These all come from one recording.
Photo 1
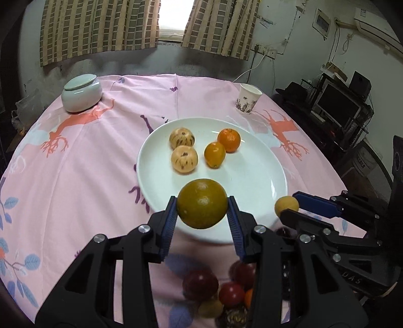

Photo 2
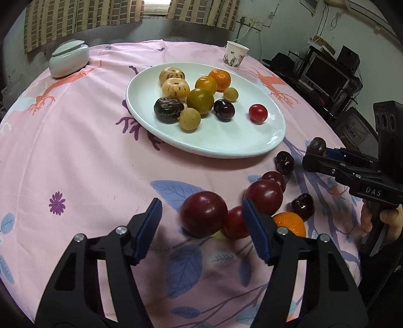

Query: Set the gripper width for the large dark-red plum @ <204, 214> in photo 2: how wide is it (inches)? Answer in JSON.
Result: {"estimate_in": 1.5}
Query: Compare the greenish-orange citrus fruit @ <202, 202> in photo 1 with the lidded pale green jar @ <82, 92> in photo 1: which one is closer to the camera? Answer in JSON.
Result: {"estimate": "greenish-orange citrus fruit"}
